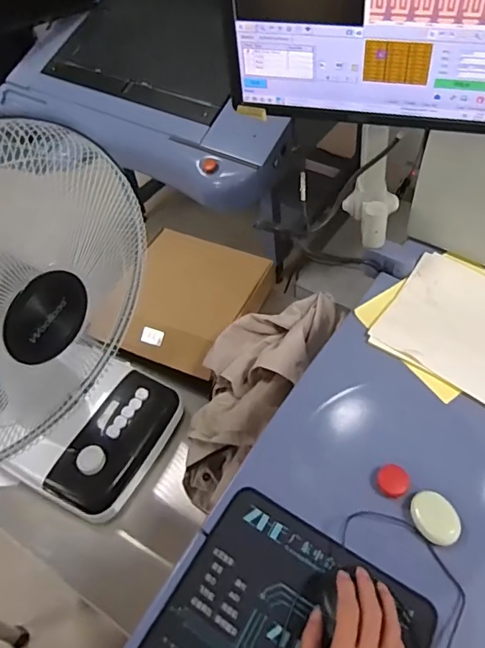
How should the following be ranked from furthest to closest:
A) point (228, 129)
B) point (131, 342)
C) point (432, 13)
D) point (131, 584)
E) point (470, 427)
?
point (228, 129) > point (131, 342) > point (131, 584) > point (470, 427) > point (432, 13)

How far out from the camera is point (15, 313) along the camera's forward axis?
637 mm

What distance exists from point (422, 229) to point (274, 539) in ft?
1.864

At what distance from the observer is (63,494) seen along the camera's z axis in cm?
93.9

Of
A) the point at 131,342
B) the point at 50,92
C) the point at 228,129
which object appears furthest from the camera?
the point at 50,92

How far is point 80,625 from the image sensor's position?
1.536 metres

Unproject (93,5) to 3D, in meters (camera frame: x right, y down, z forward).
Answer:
(-0.553, -1.181, 1.709)

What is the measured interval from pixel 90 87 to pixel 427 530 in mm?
1609

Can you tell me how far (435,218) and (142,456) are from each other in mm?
688

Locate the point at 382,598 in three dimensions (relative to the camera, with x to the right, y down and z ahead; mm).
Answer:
(145, 272, 540)

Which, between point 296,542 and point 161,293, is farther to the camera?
point 161,293

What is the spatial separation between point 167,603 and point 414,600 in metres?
0.268

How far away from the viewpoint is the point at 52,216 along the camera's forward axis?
0.792 metres

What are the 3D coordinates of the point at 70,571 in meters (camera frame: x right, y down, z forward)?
(-0.275, 0.392, 0.911)

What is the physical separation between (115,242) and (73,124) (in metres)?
0.941

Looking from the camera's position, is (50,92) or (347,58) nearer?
(347,58)

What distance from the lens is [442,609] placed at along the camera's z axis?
0.563 meters

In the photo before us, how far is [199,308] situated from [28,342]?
0.457 metres

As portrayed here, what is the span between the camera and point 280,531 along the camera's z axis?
625mm

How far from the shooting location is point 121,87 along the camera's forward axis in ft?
5.124

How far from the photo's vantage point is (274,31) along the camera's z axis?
0.589 meters

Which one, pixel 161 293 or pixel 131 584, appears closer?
pixel 131 584

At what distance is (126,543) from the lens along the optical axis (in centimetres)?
93.9
